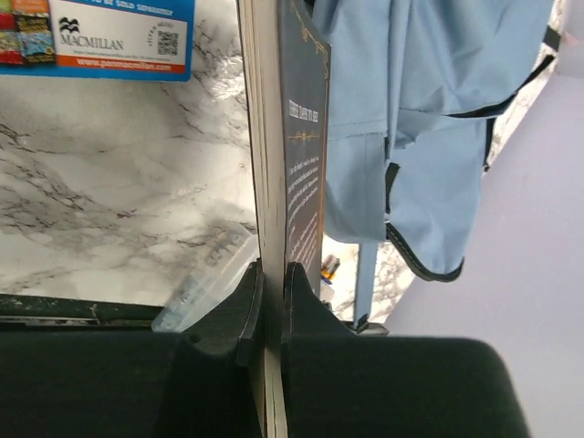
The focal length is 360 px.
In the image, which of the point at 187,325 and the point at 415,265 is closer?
the point at 187,325

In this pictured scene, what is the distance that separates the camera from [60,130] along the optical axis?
0.204 m

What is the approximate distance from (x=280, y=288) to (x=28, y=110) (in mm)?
179

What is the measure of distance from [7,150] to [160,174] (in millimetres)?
90

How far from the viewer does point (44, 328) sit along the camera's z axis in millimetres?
263

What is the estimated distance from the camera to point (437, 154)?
0.408 m

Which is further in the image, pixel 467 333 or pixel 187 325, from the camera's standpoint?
pixel 467 333

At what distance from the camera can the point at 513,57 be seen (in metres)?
0.347

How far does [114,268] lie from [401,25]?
0.932 feet

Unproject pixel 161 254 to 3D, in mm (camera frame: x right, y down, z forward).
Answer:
(-112, 26, 300)

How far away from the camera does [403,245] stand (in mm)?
351

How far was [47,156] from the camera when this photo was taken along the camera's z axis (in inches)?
8.12

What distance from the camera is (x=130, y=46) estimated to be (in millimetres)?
187

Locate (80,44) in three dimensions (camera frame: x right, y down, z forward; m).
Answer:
(-0.104, -0.087, 0.172)

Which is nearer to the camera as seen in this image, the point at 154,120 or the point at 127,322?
the point at 154,120

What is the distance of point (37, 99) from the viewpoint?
0.190 m

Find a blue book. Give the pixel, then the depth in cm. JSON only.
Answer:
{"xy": [119, 32], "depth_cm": 18.0}

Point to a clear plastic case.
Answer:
(205,274)

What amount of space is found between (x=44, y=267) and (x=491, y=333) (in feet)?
2.774
